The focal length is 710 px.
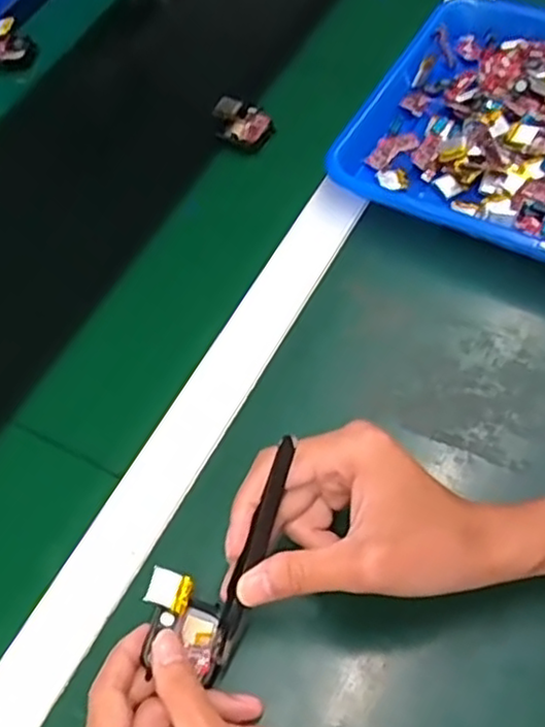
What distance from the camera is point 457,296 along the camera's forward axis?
1.685 feet

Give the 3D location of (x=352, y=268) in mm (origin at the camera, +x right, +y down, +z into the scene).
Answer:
(56, -65, 520)

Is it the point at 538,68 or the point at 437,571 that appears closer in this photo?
the point at 437,571

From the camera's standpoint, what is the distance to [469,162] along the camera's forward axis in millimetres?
541

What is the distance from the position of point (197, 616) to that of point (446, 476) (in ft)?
0.567

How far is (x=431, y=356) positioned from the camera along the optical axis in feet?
1.576

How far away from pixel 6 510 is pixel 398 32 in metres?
0.625

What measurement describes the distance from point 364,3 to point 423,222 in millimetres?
350

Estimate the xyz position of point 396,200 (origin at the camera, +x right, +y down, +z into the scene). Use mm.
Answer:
(87, -113, 532)

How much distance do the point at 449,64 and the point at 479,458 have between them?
1.160ft

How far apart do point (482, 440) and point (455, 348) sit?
7.1 cm

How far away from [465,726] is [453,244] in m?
0.326

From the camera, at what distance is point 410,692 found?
0.361 metres

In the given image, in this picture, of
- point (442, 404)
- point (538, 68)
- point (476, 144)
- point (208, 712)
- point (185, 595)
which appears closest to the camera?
point (208, 712)

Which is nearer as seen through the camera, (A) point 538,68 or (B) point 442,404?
(B) point 442,404

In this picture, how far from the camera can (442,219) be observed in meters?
0.517

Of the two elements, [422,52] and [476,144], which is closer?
[476,144]

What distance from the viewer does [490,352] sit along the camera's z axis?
1.568ft

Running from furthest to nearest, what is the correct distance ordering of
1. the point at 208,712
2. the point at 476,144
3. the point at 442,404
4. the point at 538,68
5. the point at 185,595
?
the point at 538,68, the point at 476,144, the point at 442,404, the point at 185,595, the point at 208,712

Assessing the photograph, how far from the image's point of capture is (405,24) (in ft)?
2.524

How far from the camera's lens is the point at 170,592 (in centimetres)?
35.1

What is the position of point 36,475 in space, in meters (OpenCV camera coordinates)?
(-0.151, 0.072, 0.435)

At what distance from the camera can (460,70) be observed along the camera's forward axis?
2.039 feet
